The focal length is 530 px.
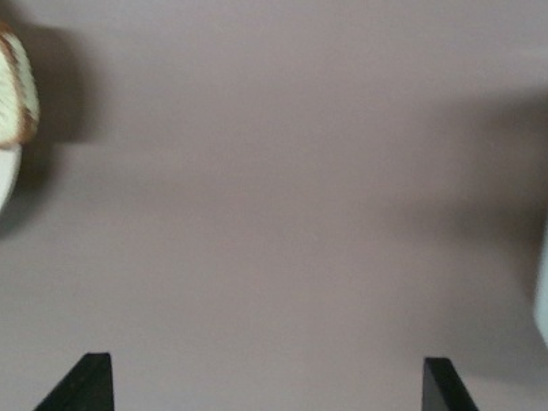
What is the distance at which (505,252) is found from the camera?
45.8 cm

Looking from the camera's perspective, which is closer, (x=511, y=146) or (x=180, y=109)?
(x=511, y=146)

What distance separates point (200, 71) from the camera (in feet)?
1.468

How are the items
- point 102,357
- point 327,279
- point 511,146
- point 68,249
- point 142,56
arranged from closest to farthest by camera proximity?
point 102,357
point 511,146
point 142,56
point 327,279
point 68,249

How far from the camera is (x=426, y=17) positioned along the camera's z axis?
1.310 ft

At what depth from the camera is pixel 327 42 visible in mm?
420

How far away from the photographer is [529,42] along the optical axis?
1.287 ft

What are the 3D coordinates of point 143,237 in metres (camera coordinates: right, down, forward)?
(-0.124, 0.030, 0.516)

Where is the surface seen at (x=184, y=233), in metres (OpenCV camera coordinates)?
(-0.084, 0.026, 0.506)

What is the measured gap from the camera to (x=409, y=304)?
1.615 ft

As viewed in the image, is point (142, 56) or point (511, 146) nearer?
point (511, 146)

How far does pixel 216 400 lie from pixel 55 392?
46.9cm

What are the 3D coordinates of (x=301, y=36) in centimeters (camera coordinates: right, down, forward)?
(2.2, -13.8, 42.2)

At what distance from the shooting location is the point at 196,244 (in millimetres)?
508

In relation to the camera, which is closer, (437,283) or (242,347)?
(437,283)

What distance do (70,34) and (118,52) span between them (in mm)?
46

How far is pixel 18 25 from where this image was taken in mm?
463

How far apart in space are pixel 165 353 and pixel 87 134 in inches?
9.32

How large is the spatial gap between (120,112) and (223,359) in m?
0.267

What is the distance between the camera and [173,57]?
1.467 ft

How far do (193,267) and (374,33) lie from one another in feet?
0.899

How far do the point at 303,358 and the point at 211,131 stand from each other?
0.801 ft

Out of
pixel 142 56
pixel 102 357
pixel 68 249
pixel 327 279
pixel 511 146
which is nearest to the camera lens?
pixel 102 357
